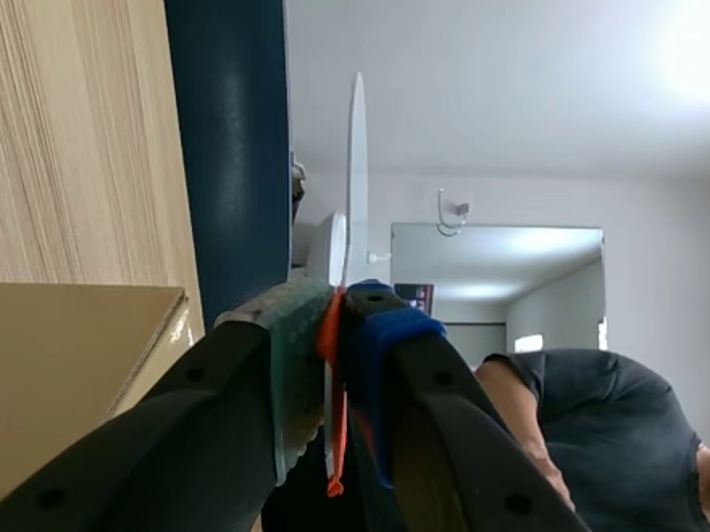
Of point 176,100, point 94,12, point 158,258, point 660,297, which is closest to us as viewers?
point 94,12

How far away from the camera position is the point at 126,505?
6.5 cm

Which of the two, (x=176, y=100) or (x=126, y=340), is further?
(x=176, y=100)

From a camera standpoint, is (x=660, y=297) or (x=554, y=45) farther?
(x=660, y=297)

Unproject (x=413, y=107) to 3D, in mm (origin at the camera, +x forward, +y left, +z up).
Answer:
(2086, -196, 522)

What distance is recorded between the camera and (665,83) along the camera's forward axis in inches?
70.80

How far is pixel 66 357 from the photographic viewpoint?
191mm

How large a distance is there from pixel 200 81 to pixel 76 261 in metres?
0.244

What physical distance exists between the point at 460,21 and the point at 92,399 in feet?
5.274

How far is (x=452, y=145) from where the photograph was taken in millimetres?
2353

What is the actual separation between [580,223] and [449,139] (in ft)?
2.257

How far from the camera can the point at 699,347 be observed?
2.395 metres

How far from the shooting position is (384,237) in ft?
8.670

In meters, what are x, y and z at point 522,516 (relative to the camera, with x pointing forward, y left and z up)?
(0.062, -0.017, -0.025)

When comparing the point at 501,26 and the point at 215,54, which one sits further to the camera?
the point at 501,26

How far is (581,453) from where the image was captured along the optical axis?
38.78 inches

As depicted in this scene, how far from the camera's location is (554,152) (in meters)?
2.334

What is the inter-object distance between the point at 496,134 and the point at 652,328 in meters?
1.012

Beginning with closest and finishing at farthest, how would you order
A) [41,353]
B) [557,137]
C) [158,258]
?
[41,353] → [158,258] → [557,137]

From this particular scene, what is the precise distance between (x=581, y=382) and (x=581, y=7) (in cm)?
96.6

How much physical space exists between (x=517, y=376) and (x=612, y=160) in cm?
165.1

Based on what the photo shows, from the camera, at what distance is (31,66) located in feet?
1.034

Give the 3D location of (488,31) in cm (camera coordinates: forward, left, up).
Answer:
(163.1, -34.6, 60.9)
